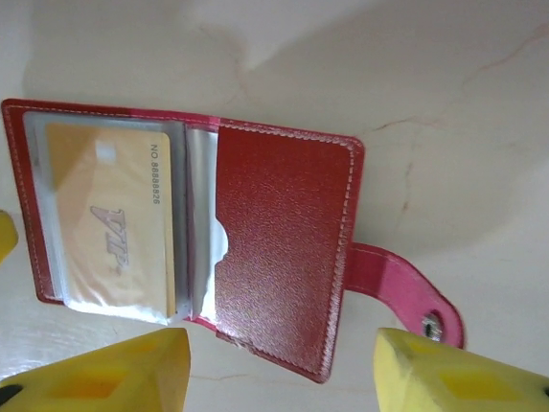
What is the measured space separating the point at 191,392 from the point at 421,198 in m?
0.163

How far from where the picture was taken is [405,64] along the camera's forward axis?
137 millimetres

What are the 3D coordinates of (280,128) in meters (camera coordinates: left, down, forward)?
(-0.002, -0.030, 0.145)

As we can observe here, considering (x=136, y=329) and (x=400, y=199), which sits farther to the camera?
(x=136, y=329)

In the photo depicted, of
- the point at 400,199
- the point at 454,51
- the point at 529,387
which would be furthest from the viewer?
the point at 400,199

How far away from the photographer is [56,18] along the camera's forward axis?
0.497 feet

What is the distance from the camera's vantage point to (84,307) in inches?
7.21

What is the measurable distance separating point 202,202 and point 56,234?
0.075m

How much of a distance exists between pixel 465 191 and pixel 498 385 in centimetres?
9.8

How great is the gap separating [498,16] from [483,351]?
14.1 cm

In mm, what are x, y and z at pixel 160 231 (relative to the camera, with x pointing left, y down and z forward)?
(49, 11, 163)

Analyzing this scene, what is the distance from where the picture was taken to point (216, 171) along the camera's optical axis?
0.156 meters

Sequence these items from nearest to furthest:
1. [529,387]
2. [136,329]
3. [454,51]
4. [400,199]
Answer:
[529,387] < [454,51] < [400,199] < [136,329]

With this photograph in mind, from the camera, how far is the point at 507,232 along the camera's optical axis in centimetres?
15.2

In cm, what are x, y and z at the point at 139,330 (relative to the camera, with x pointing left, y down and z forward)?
(7.3, 6.7, 20.1)

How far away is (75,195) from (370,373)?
0.163 metres

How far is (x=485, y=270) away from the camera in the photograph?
159 mm

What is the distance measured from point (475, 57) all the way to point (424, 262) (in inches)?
3.25

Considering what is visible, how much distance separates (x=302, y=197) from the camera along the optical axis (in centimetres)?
14.5

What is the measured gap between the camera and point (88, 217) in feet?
0.548

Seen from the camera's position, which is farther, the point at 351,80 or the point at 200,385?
the point at 200,385

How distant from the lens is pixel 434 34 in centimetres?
13.3

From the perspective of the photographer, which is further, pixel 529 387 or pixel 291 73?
pixel 291 73
